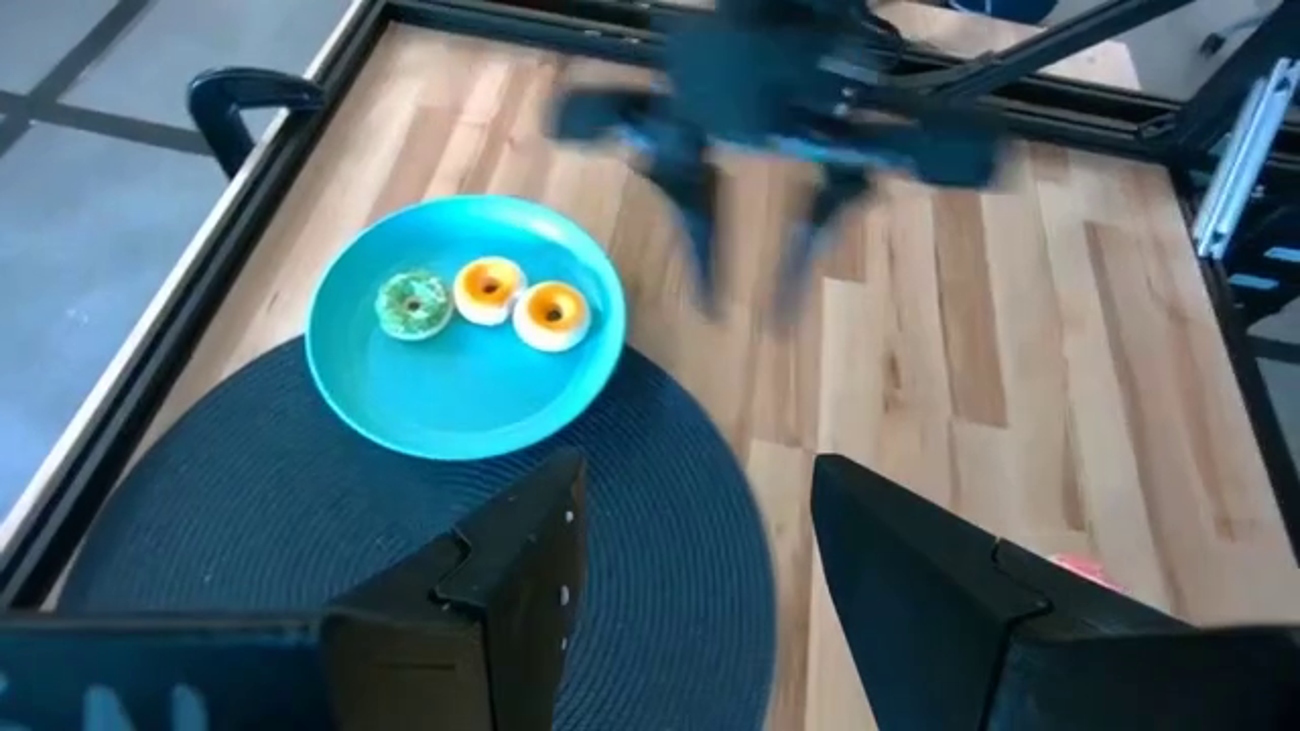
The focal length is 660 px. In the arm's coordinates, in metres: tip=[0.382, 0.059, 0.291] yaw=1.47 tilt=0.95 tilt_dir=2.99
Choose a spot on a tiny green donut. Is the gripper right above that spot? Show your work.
Tiny green donut: at (413, 303)
Going straight down, the gripper lands at: (635, 718)
Offset right in the image: about -0.154 m
Offset up in the image: about 0.240 m
Image right, in the arm's axes = (cos(yaw), sin(yaw)) = (cos(1.47), sin(1.47)) = (0.101, 0.995)
Image up, in the arm's axes = (-sin(yaw), cos(yaw)) = (-0.995, 0.101)
Move = offset right * image right + offset up * image up = -0.154 * (0.101, 0.995) + 0.240 * (-0.995, 0.101) = (-0.254, -0.129) m
Goal = tip + move = (0.382, 0.059) + (-0.254, -0.129) = (0.128, -0.070) m
Length of the move = sqrt((-0.254)^2 + (-0.129)^2) = 0.285 m
Lined up (within 0.02 m)? 0.285 >= 0.02, so no
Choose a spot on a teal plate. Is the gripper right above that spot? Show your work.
Teal plate: at (453, 396)
Going straight down, the gripper lands at: (635, 718)
Offset right in the image: about -0.122 m
Offset up in the image: about 0.184 m
Image right, in the arm's axes = (cos(yaw), sin(yaw)) = (cos(1.47), sin(1.47)) = (0.101, 0.995)
Image up, in the arm's axes = (-sin(yaw), cos(yaw)) = (-0.995, 0.101)
Move = offset right * image right + offset up * image up = -0.122 * (0.101, 0.995) + 0.184 * (-0.995, 0.101) = (-0.195, -0.103) m
Goal = tip + move = (0.382, 0.059) + (-0.195, -0.103) = (0.187, -0.044) m
Length of the move = sqrt((-0.195)^2 + (-0.103)^2) = 0.221 m
Lined up (within 0.02 m)? 0.221 >= 0.02, so no
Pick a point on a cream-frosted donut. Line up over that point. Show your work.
Cream-frosted donut: at (553, 313)
Going straight down, the gripper lands at: (635, 718)
Offset right in the image: about -0.062 m
Offset up in the image: about 0.243 m
Image right, in the arm's axes = (cos(yaw), sin(yaw)) = (cos(1.47), sin(1.47)) = (0.101, 0.995)
Image up, in the arm's axes = (-sin(yaw), cos(yaw)) = (-0.995, 0.101)
Move = offset right * image right + offset up * image up = -0.062 * (0.101, 0.995) + 0.243 * (-0.995, 0.101) = (-0.248, -0.037) m
Goal = tip + move = (0.382, 0.059) + (-0.248, -0.037) = (0.134, 0.022) m
Length of the move = sqrt((-0.248)^2 + (-0.037)^2) = 0.251 m
Lined up before moving (within 0.02 m)? 0.251 >= 0.02, so no
